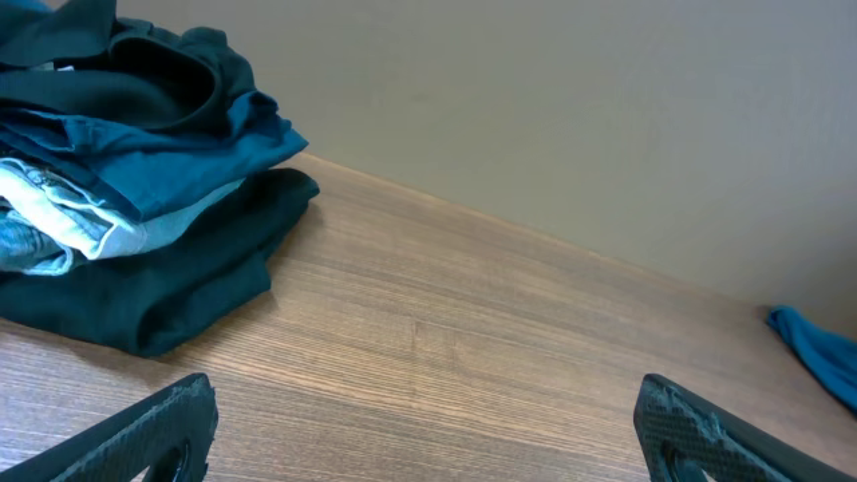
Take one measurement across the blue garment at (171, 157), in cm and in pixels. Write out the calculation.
Actual size: about 19.6 cm
Edges: (53, 166), (303, 148)
Apparent size = sqrt((303 - 53)^2 + (166 - 148)^2) = 251 px
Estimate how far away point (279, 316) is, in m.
0.331
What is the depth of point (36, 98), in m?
0.235
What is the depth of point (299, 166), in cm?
55.1
